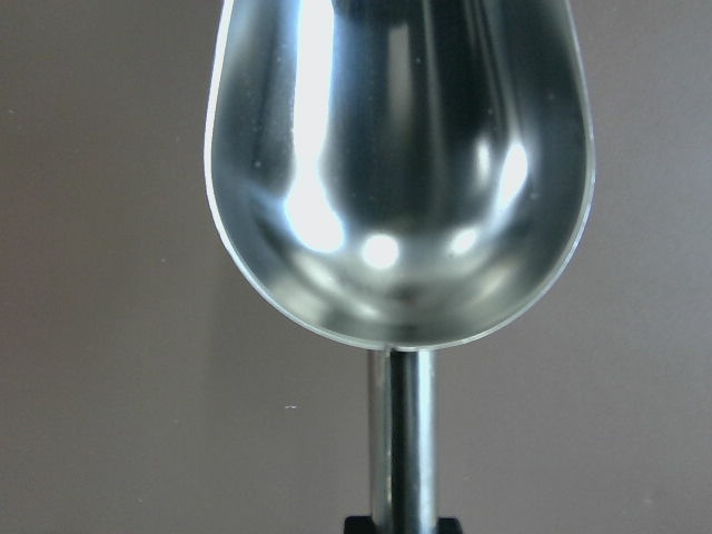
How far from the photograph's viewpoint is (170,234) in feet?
0.789

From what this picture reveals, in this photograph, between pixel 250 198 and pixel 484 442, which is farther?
pixel 484 442

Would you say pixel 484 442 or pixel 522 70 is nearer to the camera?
pixel 522 70

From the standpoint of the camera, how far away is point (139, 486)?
252 mm

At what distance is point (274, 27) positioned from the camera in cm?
13.9

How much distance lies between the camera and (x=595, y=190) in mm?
236

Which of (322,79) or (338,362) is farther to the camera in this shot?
(338,362)

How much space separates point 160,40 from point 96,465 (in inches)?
8.06

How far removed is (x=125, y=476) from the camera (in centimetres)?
25.2

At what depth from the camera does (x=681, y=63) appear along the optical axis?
0.230 m

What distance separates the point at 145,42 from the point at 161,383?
15.8 cm

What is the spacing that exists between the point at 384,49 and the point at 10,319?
220 mm

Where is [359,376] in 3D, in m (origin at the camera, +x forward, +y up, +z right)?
(0.245, -0.053, 0.001)

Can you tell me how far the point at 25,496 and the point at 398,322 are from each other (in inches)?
9.27

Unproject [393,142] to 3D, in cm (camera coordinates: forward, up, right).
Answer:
(14.1, 3.4, 1.0)

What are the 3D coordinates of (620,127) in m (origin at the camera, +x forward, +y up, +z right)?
(0.233, 0.063, 0.119)

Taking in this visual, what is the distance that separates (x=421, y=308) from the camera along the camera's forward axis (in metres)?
0.137

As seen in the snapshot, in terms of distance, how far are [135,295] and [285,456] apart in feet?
0.347

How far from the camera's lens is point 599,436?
246 millimetres

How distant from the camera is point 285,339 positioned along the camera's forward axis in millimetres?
244

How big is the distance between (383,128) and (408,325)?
5.4cm
